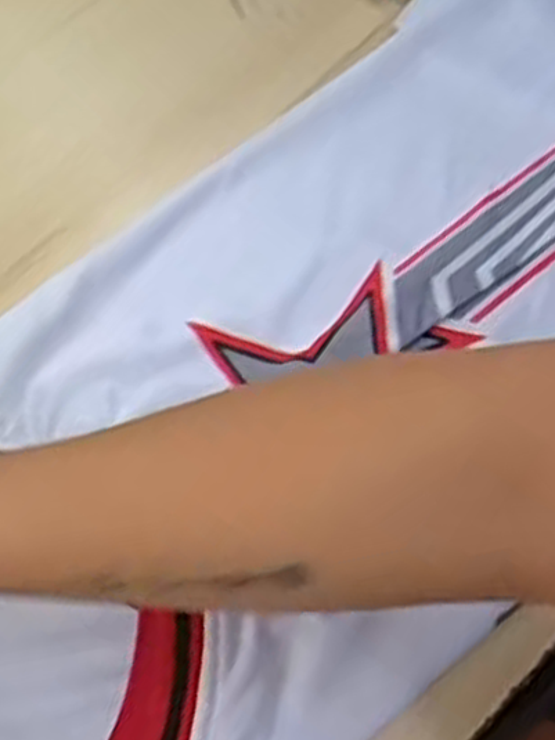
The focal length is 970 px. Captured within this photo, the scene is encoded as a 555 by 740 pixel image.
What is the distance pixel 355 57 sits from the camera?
0.531m

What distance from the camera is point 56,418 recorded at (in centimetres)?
44.5

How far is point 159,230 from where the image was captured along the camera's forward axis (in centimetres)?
47.2

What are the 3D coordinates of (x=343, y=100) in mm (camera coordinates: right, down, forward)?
(36, -147, 514)

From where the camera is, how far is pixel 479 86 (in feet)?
1.701

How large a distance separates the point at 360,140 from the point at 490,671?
0.258 meters

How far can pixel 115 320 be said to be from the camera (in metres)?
0.460

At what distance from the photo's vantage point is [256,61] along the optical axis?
1.773 ft

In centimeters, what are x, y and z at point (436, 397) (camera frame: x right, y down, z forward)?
(4.7, 0.7, 30.1)

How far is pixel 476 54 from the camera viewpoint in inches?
20.56

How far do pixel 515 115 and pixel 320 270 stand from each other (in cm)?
14.0

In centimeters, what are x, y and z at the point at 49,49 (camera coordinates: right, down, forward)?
(-12.8, -18.0, 51.7)

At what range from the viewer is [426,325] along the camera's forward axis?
1.538 ft

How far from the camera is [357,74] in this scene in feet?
1.712

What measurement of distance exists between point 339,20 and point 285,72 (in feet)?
0.139
